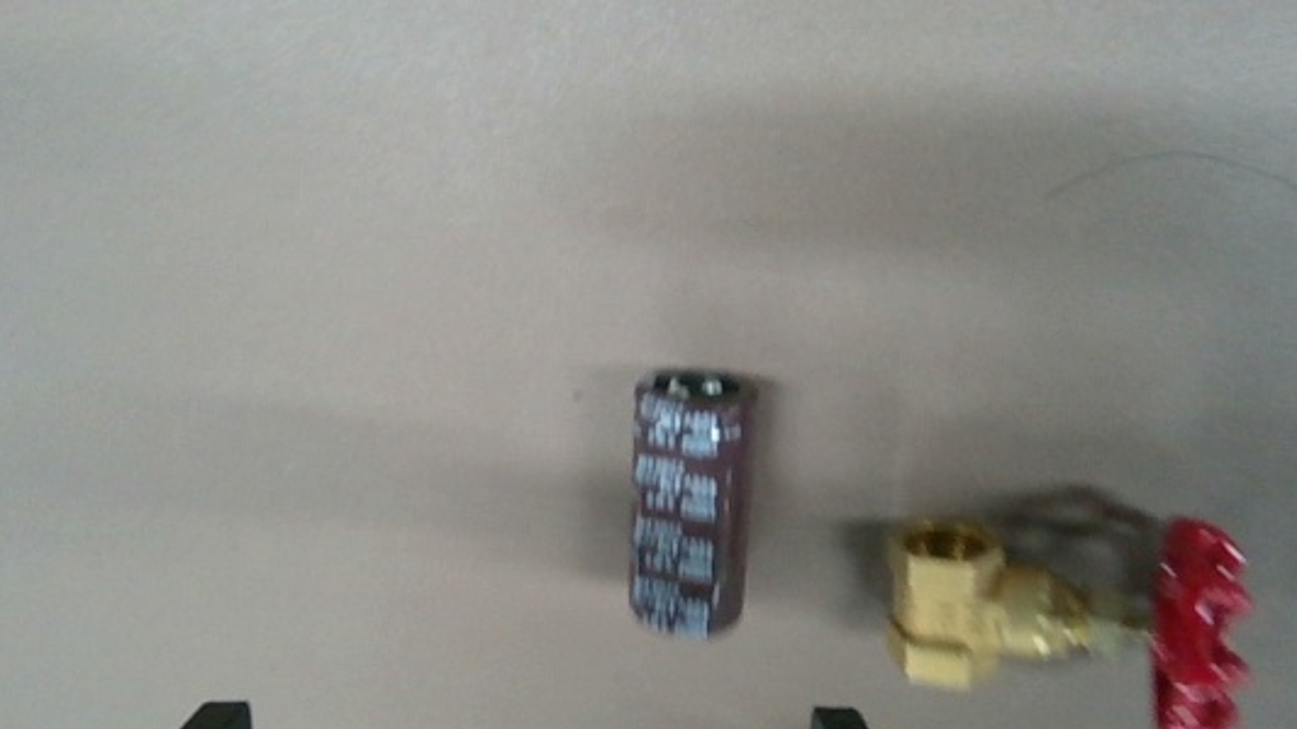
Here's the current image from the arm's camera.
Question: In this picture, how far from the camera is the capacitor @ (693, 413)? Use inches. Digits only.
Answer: 8.4

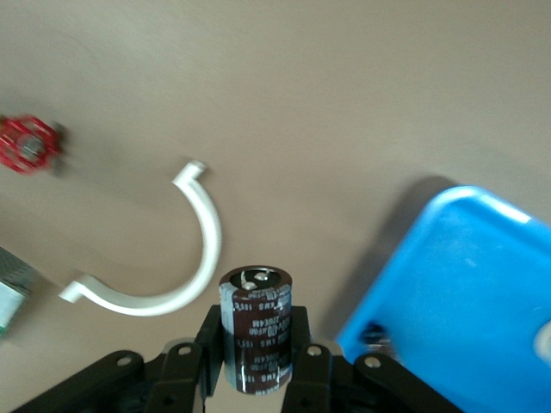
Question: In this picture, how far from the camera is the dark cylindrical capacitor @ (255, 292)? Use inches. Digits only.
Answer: 5.1

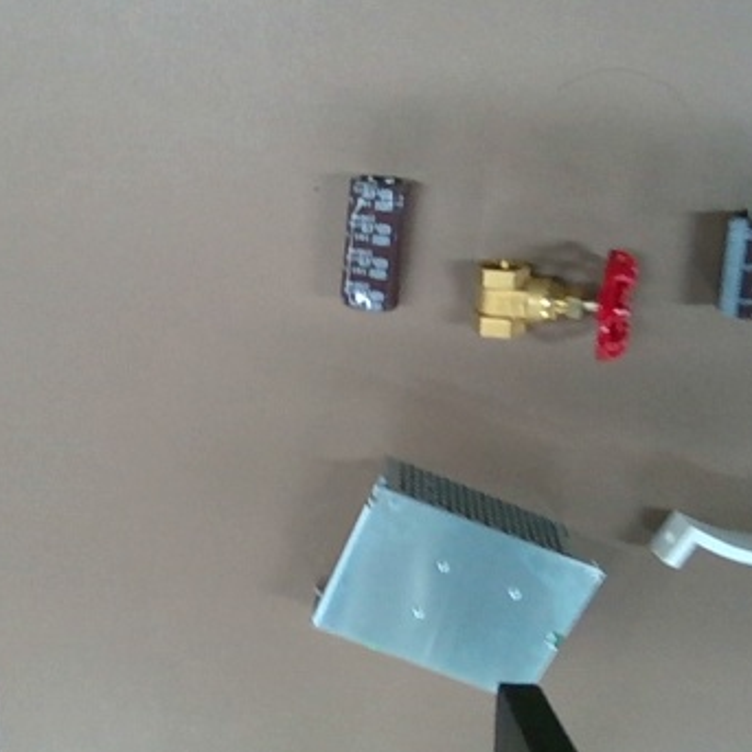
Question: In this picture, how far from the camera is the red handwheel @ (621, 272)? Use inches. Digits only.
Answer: 15.0

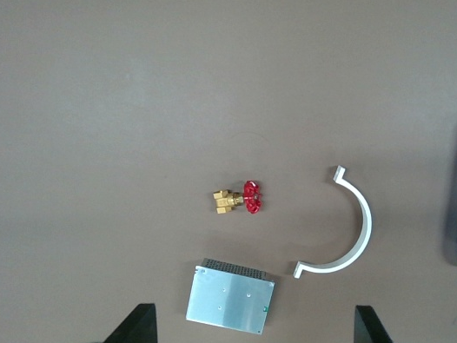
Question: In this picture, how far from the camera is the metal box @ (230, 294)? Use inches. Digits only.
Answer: 21.7

